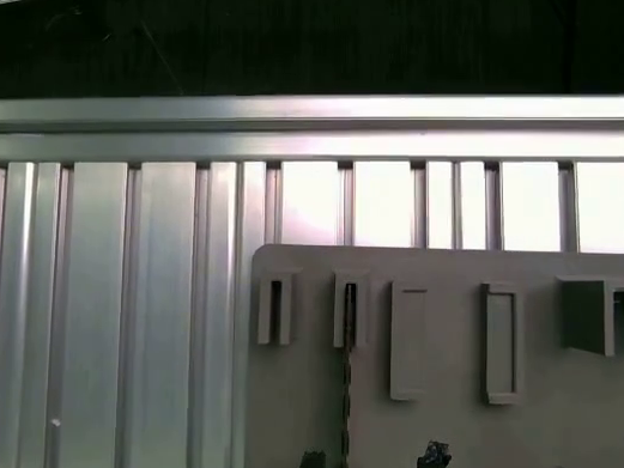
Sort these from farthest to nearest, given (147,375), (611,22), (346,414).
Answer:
(611,22) → (147,375) → (346,414)

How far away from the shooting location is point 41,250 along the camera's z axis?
0.858ft

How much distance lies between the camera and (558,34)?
104.8 cm

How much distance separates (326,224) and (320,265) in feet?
0.078

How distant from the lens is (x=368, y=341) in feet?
0.796

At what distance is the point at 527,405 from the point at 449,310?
0.203 ft

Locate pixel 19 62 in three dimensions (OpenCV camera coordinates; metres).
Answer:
(-0.672, -0.394, 1.084)

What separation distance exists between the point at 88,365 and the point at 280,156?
6.11 inches

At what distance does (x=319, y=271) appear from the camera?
247 mm

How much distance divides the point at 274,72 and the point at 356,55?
0.616 ft

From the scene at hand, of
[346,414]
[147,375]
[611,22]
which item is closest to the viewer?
[346,414]

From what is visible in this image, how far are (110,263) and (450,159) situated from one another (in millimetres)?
195

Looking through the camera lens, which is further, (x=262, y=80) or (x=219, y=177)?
(x=262, y=80)

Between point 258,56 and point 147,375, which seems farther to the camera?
point 258,56

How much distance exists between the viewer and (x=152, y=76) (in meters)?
1.082

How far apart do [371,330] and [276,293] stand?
0.053m

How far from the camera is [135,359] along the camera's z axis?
25.5 cm

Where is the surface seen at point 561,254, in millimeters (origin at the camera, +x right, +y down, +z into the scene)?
(130, 11, 245)

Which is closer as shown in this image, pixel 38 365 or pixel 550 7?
pixel 38 365

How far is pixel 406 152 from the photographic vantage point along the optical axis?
25.9 centimetres

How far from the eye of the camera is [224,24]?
43.48 inches

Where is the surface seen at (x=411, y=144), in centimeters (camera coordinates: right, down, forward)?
(5.4, -4.9, 25.9)

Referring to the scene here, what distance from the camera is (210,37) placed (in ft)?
3.609
